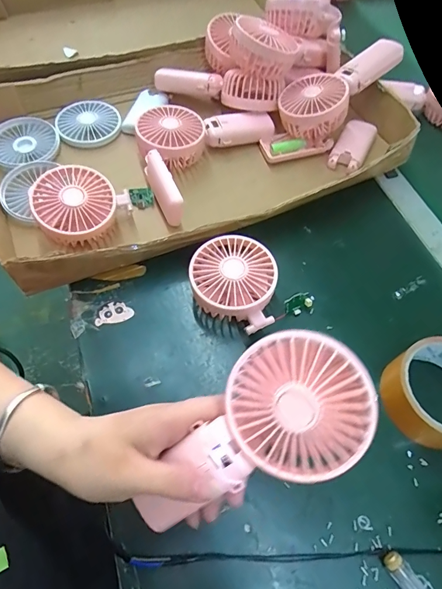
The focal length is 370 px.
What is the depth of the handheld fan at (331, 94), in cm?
50.7
